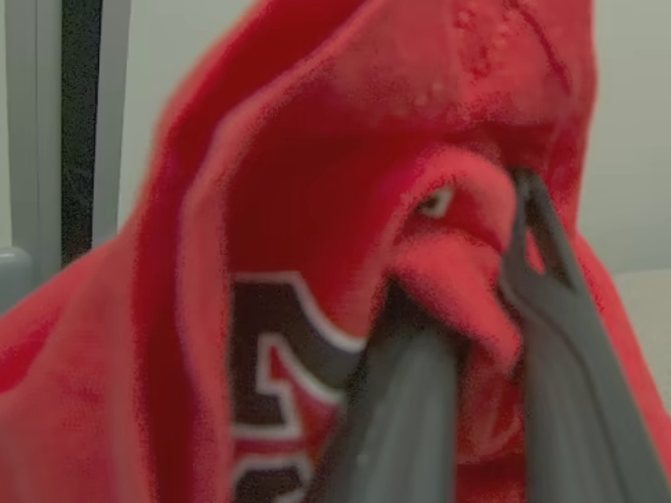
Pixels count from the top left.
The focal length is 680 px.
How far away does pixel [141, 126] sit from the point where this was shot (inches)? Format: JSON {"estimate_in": 21.9}
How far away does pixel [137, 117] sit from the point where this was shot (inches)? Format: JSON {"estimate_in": 21.7}
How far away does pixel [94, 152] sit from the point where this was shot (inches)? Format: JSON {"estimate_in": 22.4}
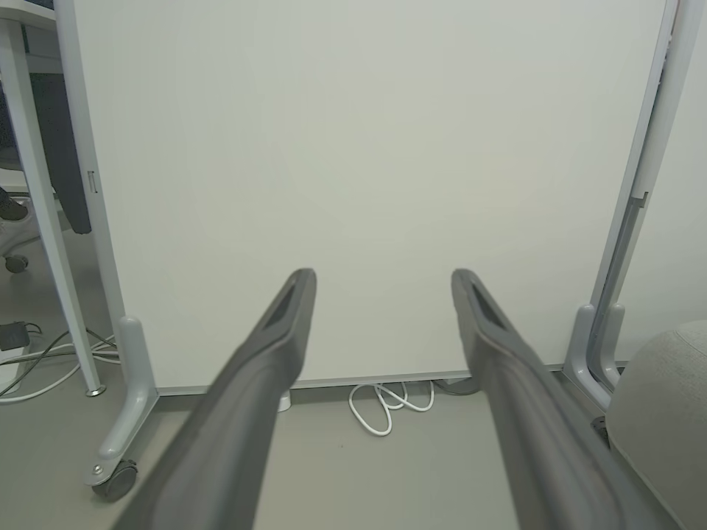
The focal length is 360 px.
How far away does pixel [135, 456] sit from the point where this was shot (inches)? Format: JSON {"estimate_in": 28.4}
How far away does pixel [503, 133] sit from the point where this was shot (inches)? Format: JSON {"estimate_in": 24.2}
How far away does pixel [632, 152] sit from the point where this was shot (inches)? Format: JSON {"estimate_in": 25.1}
